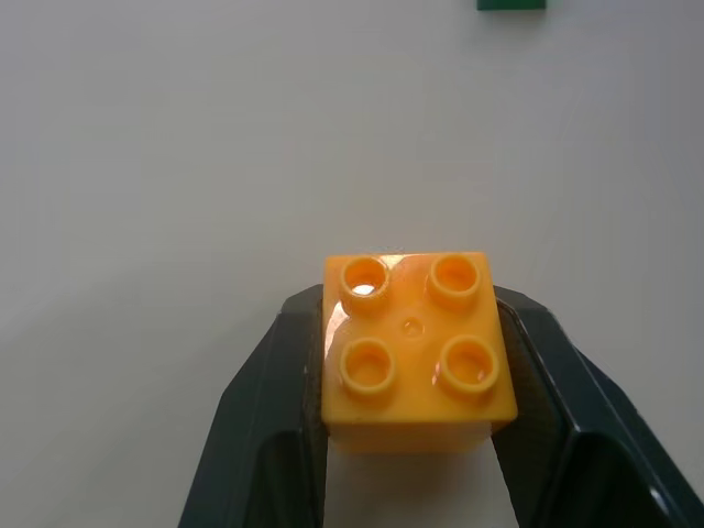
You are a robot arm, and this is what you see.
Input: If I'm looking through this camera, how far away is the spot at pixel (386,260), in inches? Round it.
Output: 3
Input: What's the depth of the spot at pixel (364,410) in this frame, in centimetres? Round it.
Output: 7
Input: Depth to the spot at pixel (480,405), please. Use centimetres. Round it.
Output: 7
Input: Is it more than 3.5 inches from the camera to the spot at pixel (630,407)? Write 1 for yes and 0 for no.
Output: 0
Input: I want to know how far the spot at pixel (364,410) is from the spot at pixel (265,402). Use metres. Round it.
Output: 0.02
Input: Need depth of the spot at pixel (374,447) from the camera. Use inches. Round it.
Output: 3
